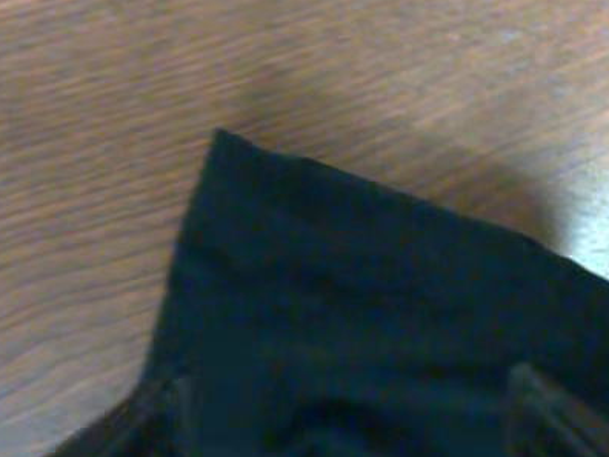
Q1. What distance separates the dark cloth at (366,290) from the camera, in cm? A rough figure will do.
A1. 16 centimeters from the camera.

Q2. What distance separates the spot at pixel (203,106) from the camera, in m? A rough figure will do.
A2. 0.15 meters or so.

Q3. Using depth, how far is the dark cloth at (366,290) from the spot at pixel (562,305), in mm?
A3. About 72 millimeters.

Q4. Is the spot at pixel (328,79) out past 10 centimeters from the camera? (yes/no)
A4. yes

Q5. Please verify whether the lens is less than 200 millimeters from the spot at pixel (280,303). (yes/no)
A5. yes

